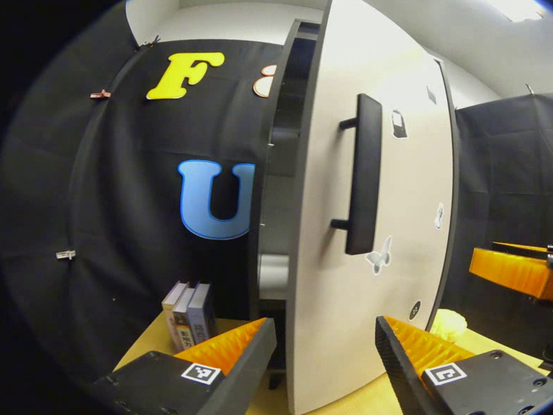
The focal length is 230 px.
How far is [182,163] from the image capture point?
30.23 inches

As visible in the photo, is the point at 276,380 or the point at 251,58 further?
the point at 251,58

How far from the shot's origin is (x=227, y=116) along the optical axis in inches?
31.82

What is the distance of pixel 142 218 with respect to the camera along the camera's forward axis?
0.735 meters

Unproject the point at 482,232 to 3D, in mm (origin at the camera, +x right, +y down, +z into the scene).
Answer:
(1091, 152, 822)

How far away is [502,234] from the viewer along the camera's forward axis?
0.710 meters

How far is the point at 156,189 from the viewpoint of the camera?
749 mm

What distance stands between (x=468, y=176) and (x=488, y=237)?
17.07 inches

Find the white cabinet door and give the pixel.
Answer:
(369, 239)

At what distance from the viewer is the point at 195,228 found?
2.515 ft

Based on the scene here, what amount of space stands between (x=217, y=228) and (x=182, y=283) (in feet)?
0.872

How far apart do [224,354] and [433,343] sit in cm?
11.1

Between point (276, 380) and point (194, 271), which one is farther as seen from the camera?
point (194, 271)

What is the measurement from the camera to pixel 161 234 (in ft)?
2.454

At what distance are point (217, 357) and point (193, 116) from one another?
90.0 centimetres

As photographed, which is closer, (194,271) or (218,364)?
(218,364)

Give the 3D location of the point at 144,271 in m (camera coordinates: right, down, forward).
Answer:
(-0.526, 0.265, 0.732)

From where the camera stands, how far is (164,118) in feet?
2.487
